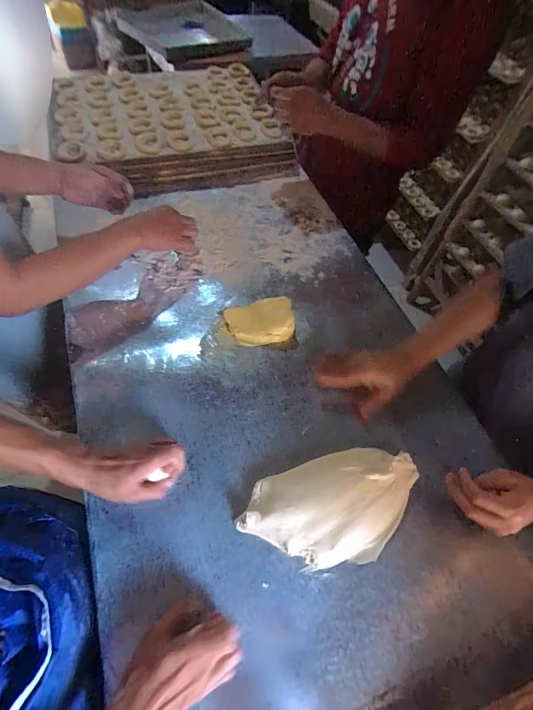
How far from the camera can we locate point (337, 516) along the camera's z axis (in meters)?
0.472

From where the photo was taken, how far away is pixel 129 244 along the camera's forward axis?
0.702 meters

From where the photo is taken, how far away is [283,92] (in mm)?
800

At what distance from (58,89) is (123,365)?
98.4cm

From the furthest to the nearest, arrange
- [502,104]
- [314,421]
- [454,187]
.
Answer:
[454,187] → [502,104] → [314,421]

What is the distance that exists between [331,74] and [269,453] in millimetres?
954

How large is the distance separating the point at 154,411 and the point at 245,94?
1.149 m

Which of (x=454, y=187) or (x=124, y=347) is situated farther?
(x=454, y=187)

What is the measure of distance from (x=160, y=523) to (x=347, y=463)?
0.275 meters

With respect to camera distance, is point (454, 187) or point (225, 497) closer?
point (225, 497)

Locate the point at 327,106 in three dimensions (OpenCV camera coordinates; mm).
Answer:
(143, -584, 823)

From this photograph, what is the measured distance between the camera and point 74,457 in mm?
449

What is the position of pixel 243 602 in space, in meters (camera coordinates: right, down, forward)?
(-0.028, 0.310, 0.440)

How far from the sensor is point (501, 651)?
436 mm

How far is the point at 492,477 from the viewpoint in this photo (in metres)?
0.474

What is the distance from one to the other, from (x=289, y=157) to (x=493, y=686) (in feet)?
3.636

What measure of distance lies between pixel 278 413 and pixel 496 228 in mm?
1508

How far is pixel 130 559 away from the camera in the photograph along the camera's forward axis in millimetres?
450

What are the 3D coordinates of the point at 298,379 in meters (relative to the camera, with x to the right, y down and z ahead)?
(0.056, 0.042, 0.603)

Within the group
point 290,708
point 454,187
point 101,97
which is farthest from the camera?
point 454,187

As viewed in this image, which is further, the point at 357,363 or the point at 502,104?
the point at 502,104

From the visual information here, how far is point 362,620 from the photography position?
1.437ft

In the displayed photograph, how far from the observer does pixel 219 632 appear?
379 millimetres
